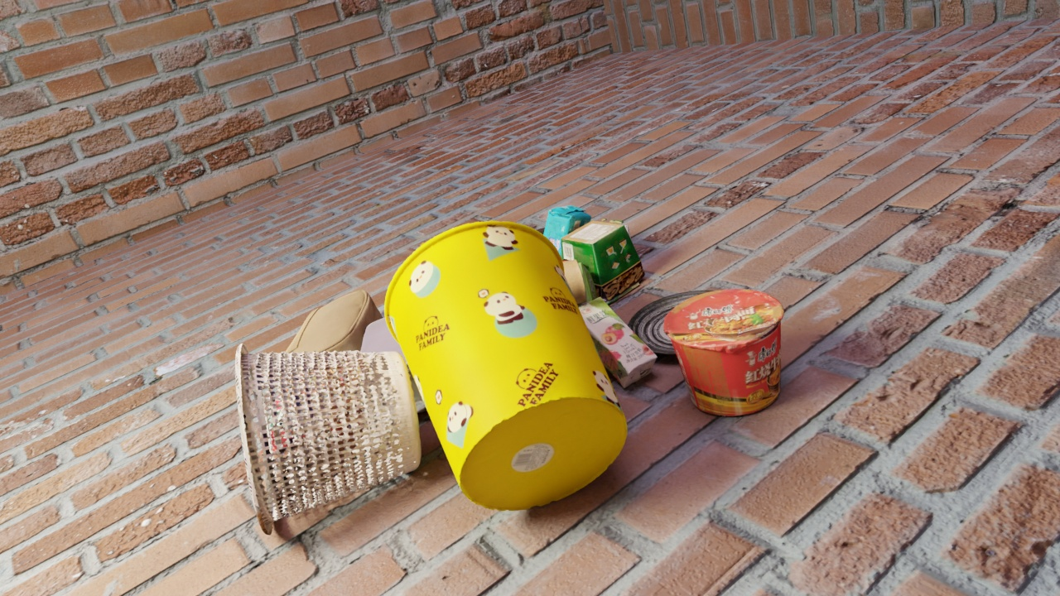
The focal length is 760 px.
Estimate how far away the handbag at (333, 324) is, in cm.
126.5
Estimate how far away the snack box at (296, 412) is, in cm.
110.4
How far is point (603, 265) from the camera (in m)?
1.22
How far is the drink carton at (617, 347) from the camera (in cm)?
102.2
